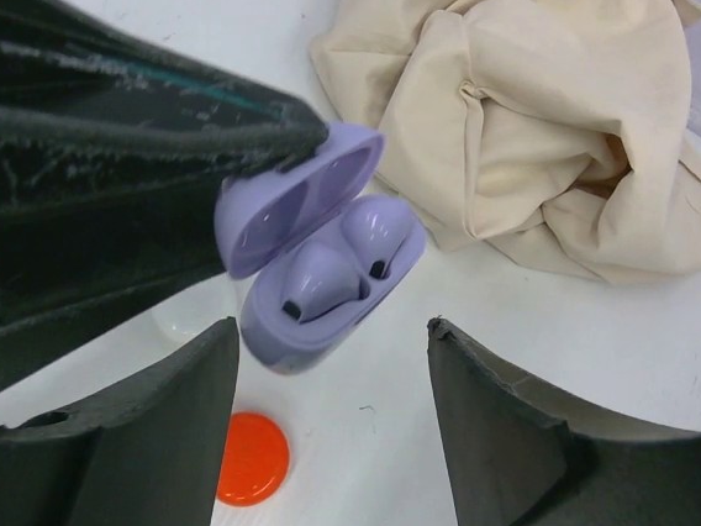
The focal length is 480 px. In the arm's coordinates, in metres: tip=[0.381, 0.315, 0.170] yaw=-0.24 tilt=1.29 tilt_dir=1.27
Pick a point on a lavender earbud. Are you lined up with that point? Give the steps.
Lavender earbud: at (377, 227)
Spot straight below the gripper: (333, 327)
Gap right in the picture ≈ -0.002 m
Gap up in the picture ≈ 0.006 m
Picture right, in the arm's axes = (cos(yaw), sin(yaw)) = (cos(-0.24), sin(-0.24)) = (0.971, -0.238)
Picture up, in the arm's axes = (-sin(yaw), cos(yaw)) = (0.238, 0.971)
Move = gap right × picture right + gap up × picture up = -0.002 × (0.971, -0.238) + 0.006 × (0.238, 0.971) = (-0.001, 0.006) m
Target = tip + move = (0.381, 0.315) + (-0.001, 0.006) = (0.380, 0.321) m
Length of the move = √((-0.001)² + 0.006²) = 0.006 m
Lined up (within 0.02 m)? 0.006 < 0.02, so yes
